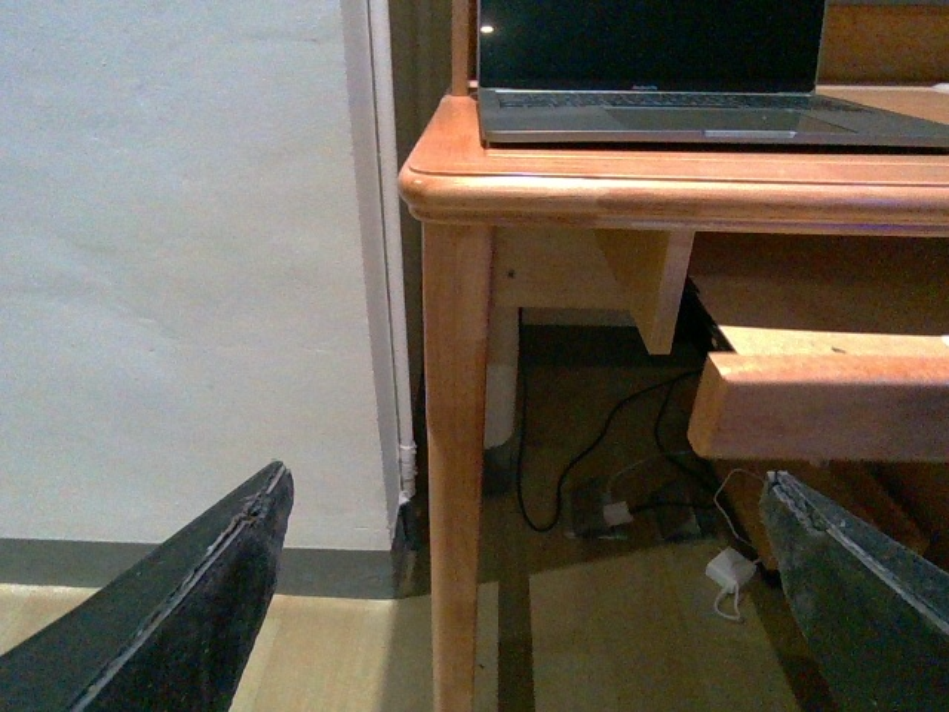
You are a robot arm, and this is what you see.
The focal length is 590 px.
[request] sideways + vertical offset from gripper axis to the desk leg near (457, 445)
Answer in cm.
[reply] left: 2.0 cm and down: 18.2 cm
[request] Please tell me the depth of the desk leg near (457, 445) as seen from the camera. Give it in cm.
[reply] roughly 40.6 cm
